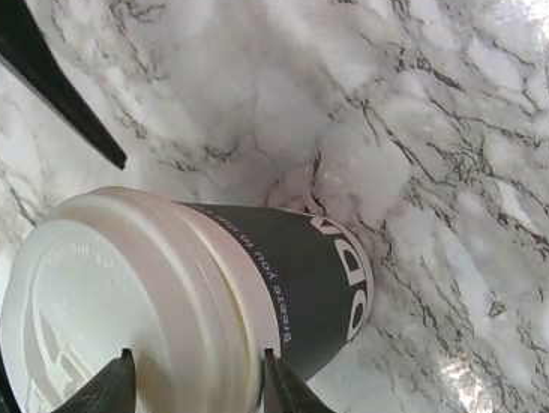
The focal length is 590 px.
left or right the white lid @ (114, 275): left
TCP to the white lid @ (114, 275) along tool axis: 0.018m
